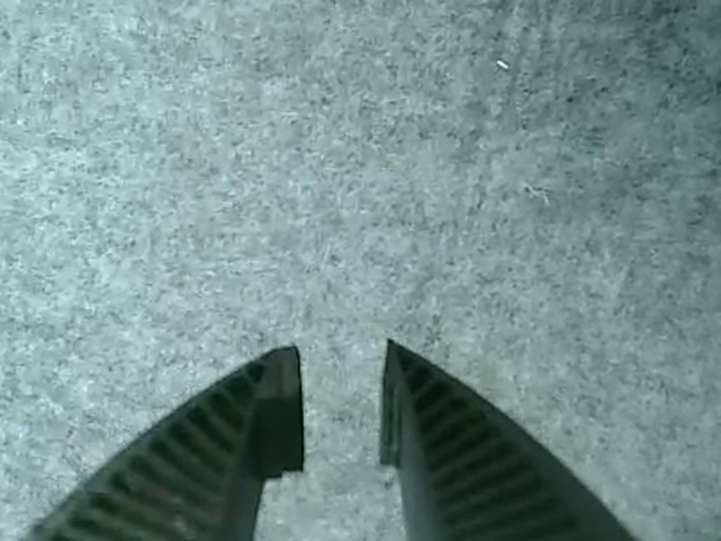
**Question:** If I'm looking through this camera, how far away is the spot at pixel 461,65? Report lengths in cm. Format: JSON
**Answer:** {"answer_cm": 22.8}

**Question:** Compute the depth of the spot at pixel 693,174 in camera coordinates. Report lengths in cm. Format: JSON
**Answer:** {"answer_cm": 22.6}

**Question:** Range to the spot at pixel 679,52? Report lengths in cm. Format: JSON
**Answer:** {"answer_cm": 22.0}

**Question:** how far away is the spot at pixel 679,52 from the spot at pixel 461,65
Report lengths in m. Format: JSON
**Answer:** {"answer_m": 0.059}

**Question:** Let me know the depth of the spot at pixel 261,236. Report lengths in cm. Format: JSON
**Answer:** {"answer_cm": 24.7}

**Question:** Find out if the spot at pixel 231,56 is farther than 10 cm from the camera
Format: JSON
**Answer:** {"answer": true}

